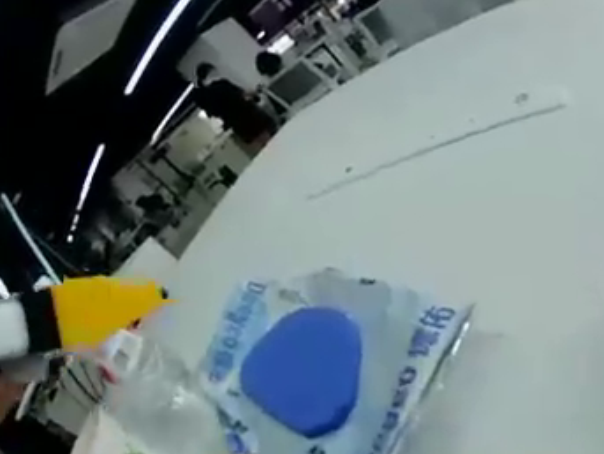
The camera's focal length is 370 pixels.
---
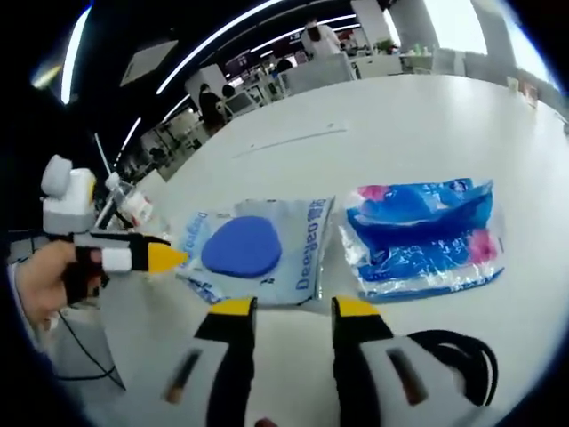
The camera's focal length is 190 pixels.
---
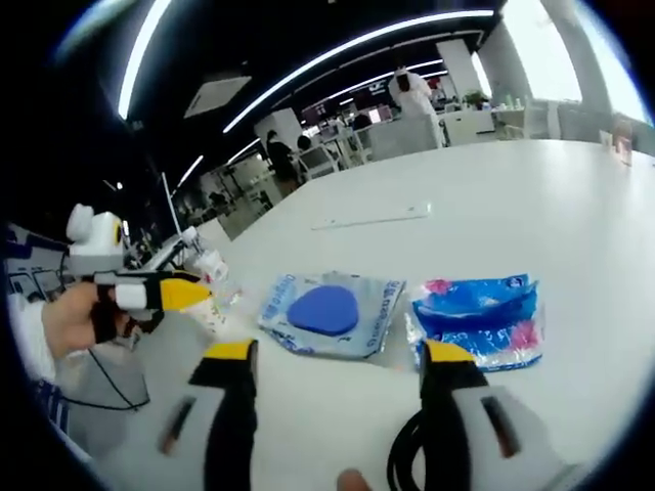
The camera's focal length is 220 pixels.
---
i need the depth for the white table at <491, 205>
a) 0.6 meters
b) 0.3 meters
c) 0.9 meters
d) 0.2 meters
b

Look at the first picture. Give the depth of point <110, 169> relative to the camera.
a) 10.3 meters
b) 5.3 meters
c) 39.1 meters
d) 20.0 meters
b

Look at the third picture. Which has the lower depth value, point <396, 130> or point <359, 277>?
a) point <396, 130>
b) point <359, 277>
b

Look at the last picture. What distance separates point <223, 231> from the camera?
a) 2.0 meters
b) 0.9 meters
a

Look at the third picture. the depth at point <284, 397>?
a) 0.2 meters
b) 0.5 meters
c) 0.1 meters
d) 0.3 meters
a

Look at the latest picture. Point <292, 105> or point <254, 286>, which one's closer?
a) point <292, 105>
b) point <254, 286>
b

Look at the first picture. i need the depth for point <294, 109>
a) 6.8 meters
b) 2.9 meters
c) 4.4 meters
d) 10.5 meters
b

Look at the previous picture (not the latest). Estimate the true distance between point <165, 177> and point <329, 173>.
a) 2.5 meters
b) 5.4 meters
b

